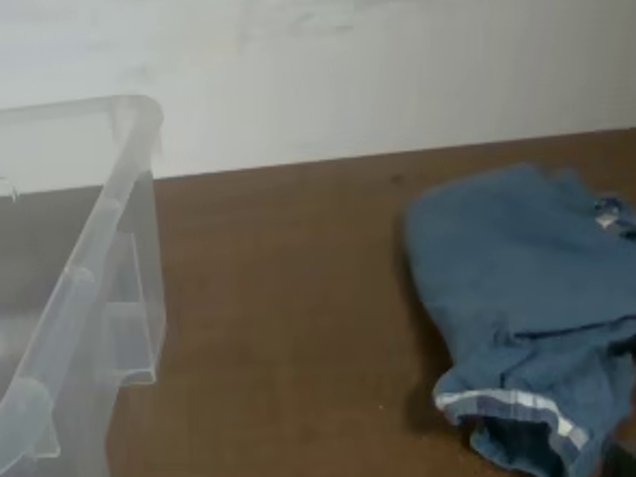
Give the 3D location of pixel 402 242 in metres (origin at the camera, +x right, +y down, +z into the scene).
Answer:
(0.056, 0.003, 0.501)

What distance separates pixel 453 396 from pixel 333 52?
35.4 centimetres

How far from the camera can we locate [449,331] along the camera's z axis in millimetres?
384

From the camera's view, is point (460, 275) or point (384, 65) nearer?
point (460, 275)

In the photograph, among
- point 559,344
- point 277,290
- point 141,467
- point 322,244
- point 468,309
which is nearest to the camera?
point 141,467

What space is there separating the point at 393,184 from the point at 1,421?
453 millimetres

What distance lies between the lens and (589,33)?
2.006ft

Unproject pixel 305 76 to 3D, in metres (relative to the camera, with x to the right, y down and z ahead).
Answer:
(-0.012, -0.138, 0.604)

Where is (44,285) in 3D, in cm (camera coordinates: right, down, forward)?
(-17.5, 3.1, 42.8)

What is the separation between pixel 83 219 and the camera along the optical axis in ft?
1.344

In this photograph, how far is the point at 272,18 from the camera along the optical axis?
0.577 meters

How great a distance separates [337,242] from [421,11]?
0.217 metres

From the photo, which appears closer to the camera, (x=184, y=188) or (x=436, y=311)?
(x=436, y=311)

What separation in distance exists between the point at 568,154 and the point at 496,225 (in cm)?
19.4

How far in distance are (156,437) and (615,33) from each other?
0.497m

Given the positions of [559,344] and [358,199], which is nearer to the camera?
[559,344]

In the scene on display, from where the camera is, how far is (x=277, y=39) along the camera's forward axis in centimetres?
58.7

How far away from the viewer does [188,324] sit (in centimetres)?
42.7

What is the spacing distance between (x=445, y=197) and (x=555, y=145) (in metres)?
0.181

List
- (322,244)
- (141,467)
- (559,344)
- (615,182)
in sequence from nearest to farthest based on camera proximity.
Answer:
(141,467), (559,344), (322,244), (615,182)

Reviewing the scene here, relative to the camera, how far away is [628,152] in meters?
0.608

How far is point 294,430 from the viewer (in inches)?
13.68

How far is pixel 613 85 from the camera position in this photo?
2.086ft
